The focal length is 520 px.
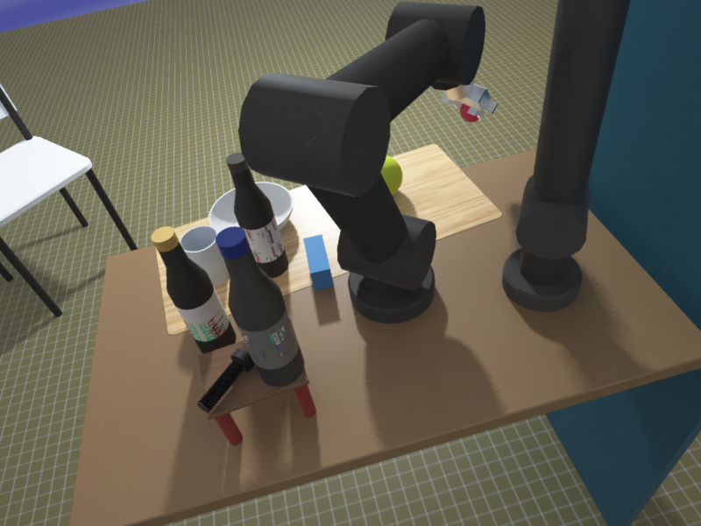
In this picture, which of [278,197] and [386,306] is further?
[278,197]

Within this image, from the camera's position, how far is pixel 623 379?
2.300 ft

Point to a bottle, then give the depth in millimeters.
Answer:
(194, 294), 717 millimeters

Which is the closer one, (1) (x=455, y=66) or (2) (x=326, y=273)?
(1) (x=455, y=66)

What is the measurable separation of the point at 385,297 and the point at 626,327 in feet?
1.149

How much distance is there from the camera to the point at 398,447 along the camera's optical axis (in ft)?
2.219

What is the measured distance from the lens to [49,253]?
7.513 ft

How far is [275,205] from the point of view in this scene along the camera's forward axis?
3.419ft

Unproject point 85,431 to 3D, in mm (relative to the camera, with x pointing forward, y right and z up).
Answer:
(750, -379, -241)

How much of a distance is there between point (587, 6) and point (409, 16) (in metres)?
0.290

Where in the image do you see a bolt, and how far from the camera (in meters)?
(226,380), 0.652 meters

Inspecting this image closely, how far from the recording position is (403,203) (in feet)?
3.318

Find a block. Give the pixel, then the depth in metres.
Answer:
(318, 262), 0.868 metres

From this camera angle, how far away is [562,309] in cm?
78.8

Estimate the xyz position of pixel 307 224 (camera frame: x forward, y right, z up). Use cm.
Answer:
(100.4, -8.3, 7.3)

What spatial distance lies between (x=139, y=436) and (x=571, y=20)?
2.419 feet

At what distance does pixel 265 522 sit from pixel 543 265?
105.4cm

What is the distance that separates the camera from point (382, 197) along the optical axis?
618 millimetres

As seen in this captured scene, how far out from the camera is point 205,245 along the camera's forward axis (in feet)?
3.017
